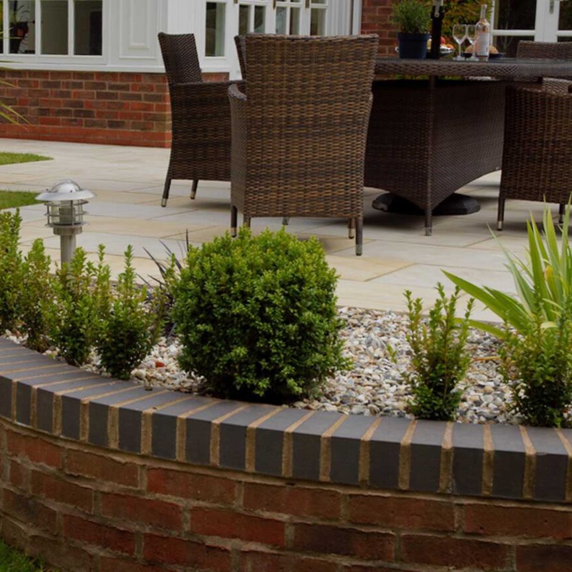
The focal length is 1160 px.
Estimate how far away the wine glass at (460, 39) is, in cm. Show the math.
Edges: (457, 24), (461, 57)
True size ~ 17.2 cm
Size in the image = sqrt((461 - 457)**2 + (57 - 24)**2) = 33 px
Distance from the camera = focal length * true size / size in the image = 1160 * 17.2 / 33 = 604.6 cm
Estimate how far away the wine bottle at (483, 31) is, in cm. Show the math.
Edges: (487, 4), (478, 59)
True size ~ 28.8 cm
Size in the image = sqrt((487 - 478)**2 + (59 - 4)**2) = 56 px
Distance from the camera = focal length * true size / size in the image = 1160 * 28.8 / 56 = 596.6 cm
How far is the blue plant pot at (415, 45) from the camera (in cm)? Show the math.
Edges: (397, 38), (429, 38)
True size ~ 16.2 cm
Size in the image = 429 - 397 = 32 px
Distance from the camera = focal length * true size / size in the image = 1160 * 16.2 / 32 = 587.2 cm
